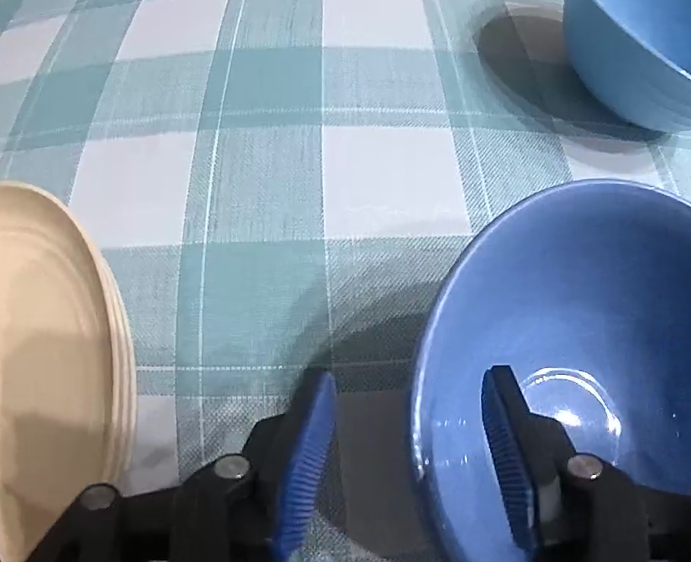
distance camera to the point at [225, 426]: 20cm
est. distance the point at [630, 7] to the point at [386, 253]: 29cm
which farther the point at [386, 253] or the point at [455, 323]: the point at [386, 253]
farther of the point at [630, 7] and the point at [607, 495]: the point at [630, 7]
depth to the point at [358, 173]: 25cm
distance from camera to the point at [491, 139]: 26cm
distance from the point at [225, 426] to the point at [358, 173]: 15cm
